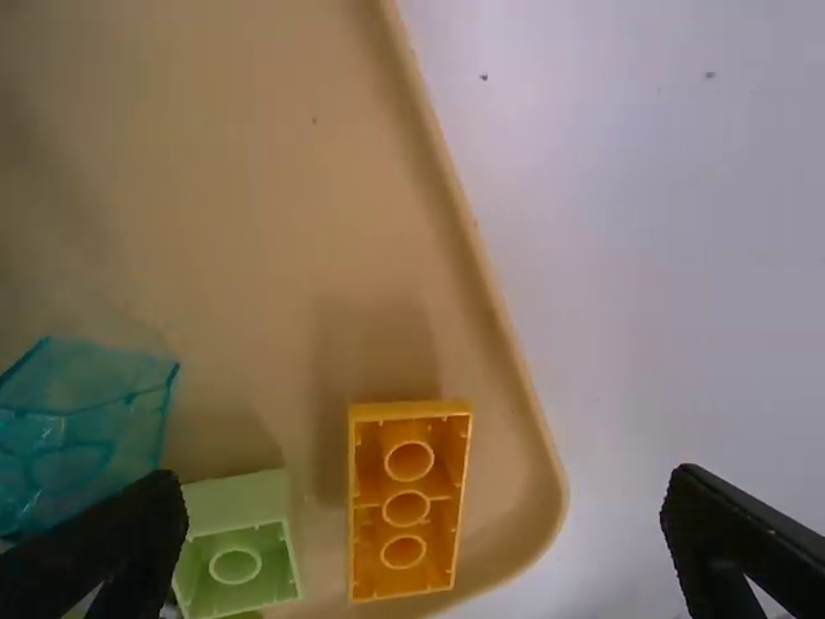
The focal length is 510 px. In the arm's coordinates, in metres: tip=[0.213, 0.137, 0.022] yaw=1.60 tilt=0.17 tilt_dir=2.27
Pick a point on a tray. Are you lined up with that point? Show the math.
Tray: at (473, 232)
Going straight down, the gripper lands at: (408, 407)
Offset right in the image ≈ 0.020 m
Offset up in the image ≈ 0.039 m
Image right, in the arm's axes = (cos(yaw), sin(yaw)) = (cos(1.60), sin(1.60)) = (-0.029, 1.000)
Image up, in the arm's axes = (-sin(yaw), cos(yaw)) = (-1.000, -0.029)
Move = offset right * image right + offset up * image up = 0.020 * (-0.029, 1.000) + 0.039 * (-1.000, -0.029) = (-0.040, 0.019) m
New position = tip + move = (0.213, 0.137) + (-0.040, 0.019) = (0.173, 0.156) m
Length of the move = sqrt((-0.040)^2 + 0.019^2) = 0.044 m
Lined up (within 0.02 m)? 0.044 >= 0.02, so no
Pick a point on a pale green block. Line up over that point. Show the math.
Pale green block: at (235, 582)
Going straight down, the gripper lands at: (408, 407)
Offset right in the image ≈ -0.047 m
Offset up in the image ≈ -0.047 m
Image right, in the arm's axes = (cos(yaw), sin(yaw)) = (cos(1.60), sin(1.60)) = (-0.029, 1.000)
Image up, in the arm's axes = (-sin(yaw), cos(yaw)) = (-1.000, -0.029)
Move = offset right * image right + offset up * image up = -0.047 * (-0.029, 1.000) + (-0.047) * (-1.000, -0.029) = (0.048, -0.046) m
New position = tip + move = (0.213, 0.137) + (0.048, -0.046) = (0.261, 0.091) m
Length of the move = sqrt(0.048^2 + (-0.046)^2) = 0.066 m
Lined up to begin with (within 0.02 m)? 0.066 >= 0.02, so no
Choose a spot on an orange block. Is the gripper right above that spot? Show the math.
Orange block: at (402, 512)
Going straight down, the gripper lands at: (408, 407)
Offset right in the image ≈ -0.002 m
Offset up in the image ≈ -0.033 m
Image right, in the arm's axes = (cos(yaw), sin(yaw)) = (cos(1.60), sin(1.60)) = (-0.029, 1.000)
Image up, in the arm's axes = (-sin(yaw), cos(yaw)) = (-1.000, -0.029)
Move = offset right * image right + offset up * image up = -0.002 * (-0.029, 1.000) + (-0.033) * (-1.000, -0.029) = (0.033, -0.001) m
New position = tip + move = (0.213, 0.137) + (0.033, -0.001) = (0.246, 0.136) m
Length of the move = sqrt(0.033^2 + (-0.001)^2) = 0.033 m
Lined up (within 0.02 m)? 0.033 >= 0.02, so no
